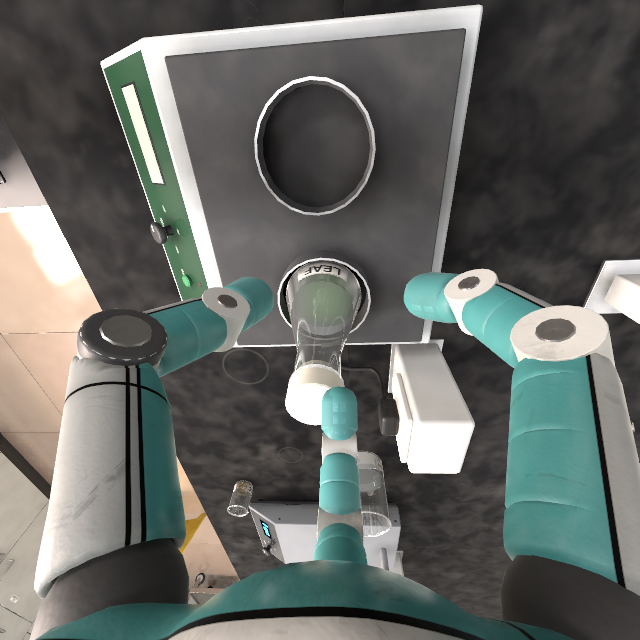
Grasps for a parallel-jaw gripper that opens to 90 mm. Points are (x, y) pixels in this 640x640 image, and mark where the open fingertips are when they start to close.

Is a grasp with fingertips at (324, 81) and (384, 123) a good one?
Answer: No

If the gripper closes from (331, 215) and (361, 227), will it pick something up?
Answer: No

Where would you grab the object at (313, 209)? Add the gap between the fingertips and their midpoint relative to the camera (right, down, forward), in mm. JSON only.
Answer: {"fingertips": [[264, 85], [288, 117]], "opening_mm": 26, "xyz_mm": [-33, -168, 232]}

